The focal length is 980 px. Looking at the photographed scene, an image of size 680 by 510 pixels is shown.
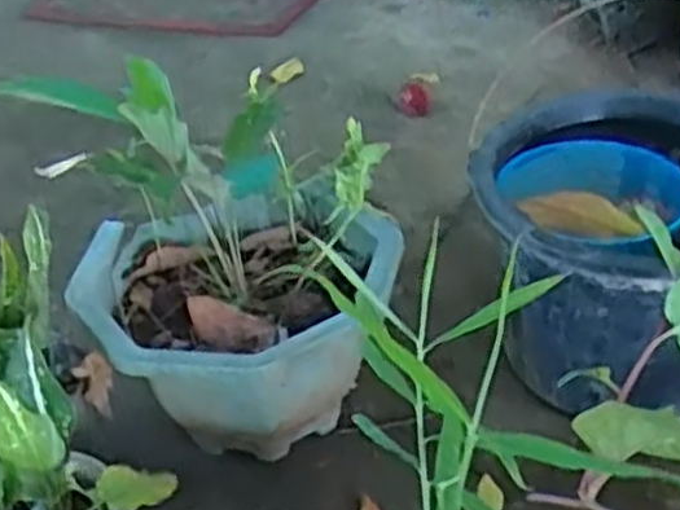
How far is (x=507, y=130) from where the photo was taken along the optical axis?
87.2 centimetres

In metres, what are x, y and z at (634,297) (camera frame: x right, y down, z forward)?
(0.221, 0.032, 0.742)

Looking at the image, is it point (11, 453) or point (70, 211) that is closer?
point (11, 453)

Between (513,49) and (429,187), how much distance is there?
36.9 cm

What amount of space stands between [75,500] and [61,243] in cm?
61.3

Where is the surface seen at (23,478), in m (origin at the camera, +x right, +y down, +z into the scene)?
(-0.215, 0.152, 0.666)

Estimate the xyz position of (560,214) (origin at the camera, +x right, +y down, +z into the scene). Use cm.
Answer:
(18.2, -3.4, 81.2)

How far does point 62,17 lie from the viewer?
1.787 m

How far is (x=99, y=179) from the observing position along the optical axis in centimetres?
119.1

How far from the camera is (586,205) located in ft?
2.672

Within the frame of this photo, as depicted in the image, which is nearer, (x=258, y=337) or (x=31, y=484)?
(x=31, y=484)

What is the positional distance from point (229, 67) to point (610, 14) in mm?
586

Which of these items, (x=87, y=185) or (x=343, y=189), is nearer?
(x=343, y=189)

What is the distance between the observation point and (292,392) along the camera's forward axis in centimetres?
76.3

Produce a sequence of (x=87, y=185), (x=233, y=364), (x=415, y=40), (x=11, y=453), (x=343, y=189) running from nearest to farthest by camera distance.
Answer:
(x=11, y=453) → (x=233, y=364) → (x=343, y=189) → (x=87, y=185) → (x=415, y=40)

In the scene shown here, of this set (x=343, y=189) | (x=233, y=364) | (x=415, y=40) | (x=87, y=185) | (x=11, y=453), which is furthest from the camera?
(x=415, y=40)

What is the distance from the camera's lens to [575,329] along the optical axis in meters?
0.794

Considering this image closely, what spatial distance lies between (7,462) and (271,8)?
4.314ft

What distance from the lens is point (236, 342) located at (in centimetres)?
77.4

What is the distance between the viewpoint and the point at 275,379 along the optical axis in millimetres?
732

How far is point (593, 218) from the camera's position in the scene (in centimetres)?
81.1

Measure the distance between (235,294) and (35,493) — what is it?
0.230 metres

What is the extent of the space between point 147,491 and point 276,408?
0.126 metres
